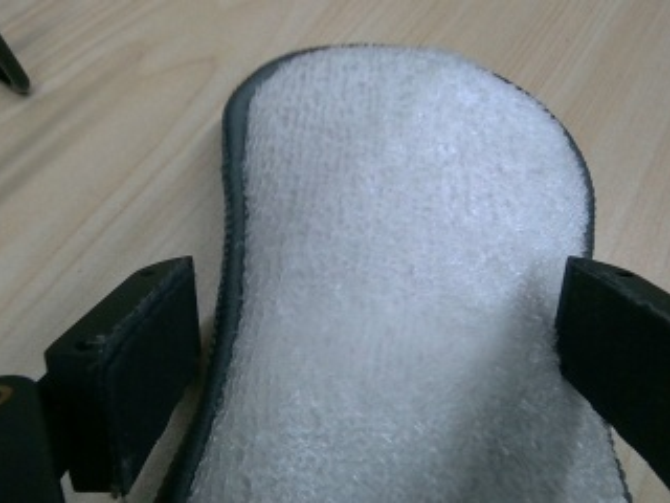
Q1. From where the camera sits, does pixel 342,445 lie nearer than pixel 151,145? (yes/no)
A1. yes

Q2. Give a pixel on the insole, and its distance along the optical axis in cm. Not visible? Then just say None.
A2. 396,210, 10.0 centimeters

Q3. Judging from the image, how far is pixel 176,175 from pixel 501,296?
A3. about 8.9 centimeters

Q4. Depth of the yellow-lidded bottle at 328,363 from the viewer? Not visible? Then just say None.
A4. None

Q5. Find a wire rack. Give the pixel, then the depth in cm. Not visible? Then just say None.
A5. None

